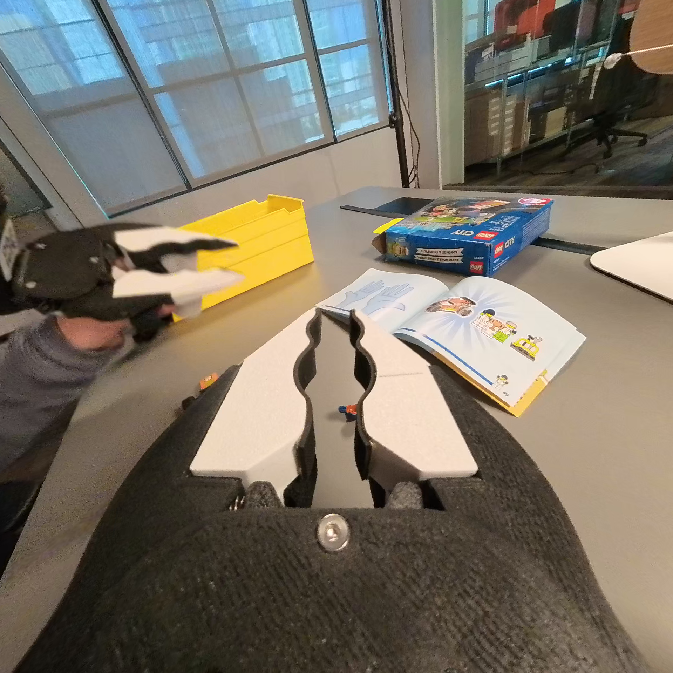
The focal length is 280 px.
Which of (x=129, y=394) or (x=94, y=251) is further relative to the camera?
(x=129, y=394)

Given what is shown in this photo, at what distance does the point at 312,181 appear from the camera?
9.694 ft

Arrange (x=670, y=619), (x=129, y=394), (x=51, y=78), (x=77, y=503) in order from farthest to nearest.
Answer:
1. (x=51, y=78)
2. (x=129, y=394)
3. (x=77, y=503)
4. (x=670, y=619)

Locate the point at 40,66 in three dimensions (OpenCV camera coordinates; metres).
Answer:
(-2.019, -1.842, 1.928)

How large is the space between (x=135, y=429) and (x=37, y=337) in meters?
0.117

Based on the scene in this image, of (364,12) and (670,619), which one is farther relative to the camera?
(364,12)

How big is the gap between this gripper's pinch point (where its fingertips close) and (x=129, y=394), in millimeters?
306

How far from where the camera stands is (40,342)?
25.2cm

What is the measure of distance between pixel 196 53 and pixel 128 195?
1.249 metres

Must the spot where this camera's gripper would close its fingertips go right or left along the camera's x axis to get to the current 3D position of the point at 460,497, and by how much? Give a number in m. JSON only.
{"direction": "right", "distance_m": 0.026}

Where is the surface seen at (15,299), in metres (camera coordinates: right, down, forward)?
(-0.237, -0.027, 0.208)

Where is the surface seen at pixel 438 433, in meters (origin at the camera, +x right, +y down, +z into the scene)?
(0.026, 0.025, 0.072)

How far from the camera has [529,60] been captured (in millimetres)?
2695

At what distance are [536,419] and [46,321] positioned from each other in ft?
1.329

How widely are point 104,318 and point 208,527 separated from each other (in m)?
0.234

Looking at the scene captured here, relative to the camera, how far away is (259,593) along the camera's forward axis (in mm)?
43

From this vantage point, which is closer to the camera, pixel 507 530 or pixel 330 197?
pixel 507 530

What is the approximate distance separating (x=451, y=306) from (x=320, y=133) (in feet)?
10.970

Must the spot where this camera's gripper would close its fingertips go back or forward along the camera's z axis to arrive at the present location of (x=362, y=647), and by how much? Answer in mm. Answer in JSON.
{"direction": "back", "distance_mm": 115}

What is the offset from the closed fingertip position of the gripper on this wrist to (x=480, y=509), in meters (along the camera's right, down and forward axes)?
(0.029, 0.048, -0.096)

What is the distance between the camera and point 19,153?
1.968 m

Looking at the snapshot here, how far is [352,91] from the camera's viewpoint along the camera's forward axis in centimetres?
285.5

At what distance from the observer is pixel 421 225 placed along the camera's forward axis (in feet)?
1.271

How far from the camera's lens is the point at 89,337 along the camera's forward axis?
255 millimetres

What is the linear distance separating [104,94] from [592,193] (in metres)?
3.745

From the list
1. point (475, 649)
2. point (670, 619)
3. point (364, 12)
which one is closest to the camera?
point (475, 649)

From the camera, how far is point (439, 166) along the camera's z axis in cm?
308.9
